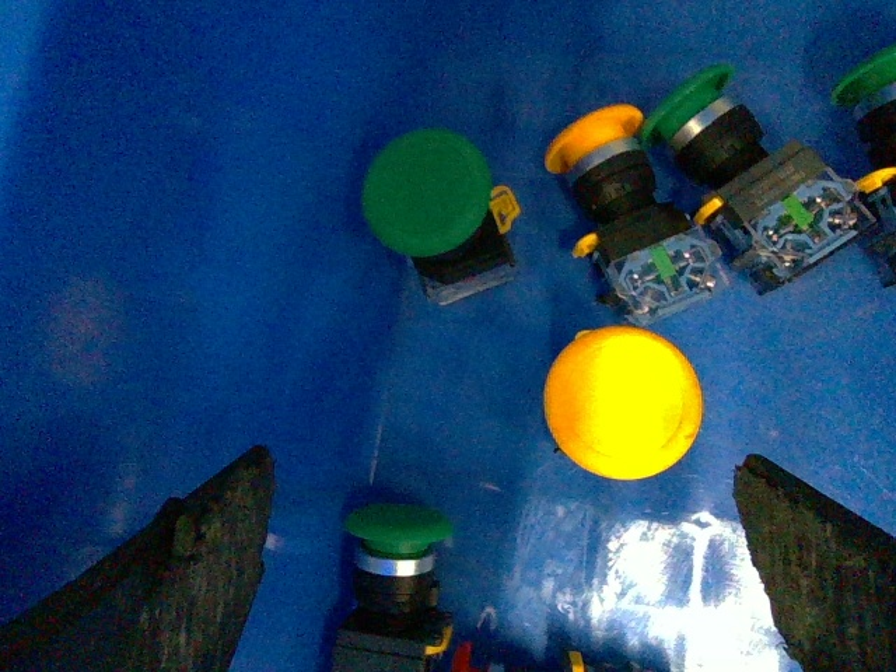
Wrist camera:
- Pulling the yellow button at pixel (623, 403) toward the side edge of the photo it's closest to: right or left?
= right
- If the green button at pixel (399, 539) tows the yellow button at pixel (623, 403) behind it, which way is the pair heading in the image, left or right?
= left
